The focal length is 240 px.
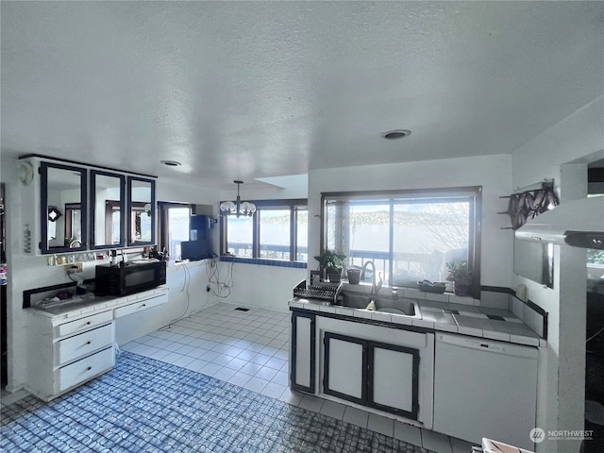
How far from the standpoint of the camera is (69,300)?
8.21ft

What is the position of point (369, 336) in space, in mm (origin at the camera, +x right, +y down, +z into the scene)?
(564, 919, 2016)

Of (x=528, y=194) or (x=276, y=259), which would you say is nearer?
(x=528, y=194)

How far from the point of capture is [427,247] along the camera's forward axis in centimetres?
257

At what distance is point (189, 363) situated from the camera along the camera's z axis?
2.78 metres

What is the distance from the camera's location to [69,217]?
244cm

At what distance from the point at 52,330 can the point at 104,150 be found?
1.67 metres

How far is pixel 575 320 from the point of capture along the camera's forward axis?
1.43m

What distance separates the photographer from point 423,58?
34.5 inches

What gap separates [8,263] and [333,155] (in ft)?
10.6

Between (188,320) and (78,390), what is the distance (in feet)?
5.68

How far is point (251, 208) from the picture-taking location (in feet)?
12.5

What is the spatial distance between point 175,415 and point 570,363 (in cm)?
283

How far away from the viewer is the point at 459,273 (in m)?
2.30

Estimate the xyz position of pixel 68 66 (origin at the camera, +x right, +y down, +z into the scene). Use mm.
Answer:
(-891, -610, 920)

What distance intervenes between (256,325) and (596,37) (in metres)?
4.16

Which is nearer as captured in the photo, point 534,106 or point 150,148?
point 534,106

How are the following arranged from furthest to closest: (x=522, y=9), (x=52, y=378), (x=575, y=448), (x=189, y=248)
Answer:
(x=189, y=248) → (x=52, y=378) → (x=575, y=448) → (x=522, y=9)

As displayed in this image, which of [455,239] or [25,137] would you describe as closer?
[25,137]

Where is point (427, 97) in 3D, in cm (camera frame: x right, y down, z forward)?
(61, -62, 117)

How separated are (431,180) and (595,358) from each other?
1752 millimetres

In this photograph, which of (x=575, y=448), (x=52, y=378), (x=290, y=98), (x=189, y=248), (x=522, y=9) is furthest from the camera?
(x=189, y=248)

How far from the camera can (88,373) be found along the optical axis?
240cm
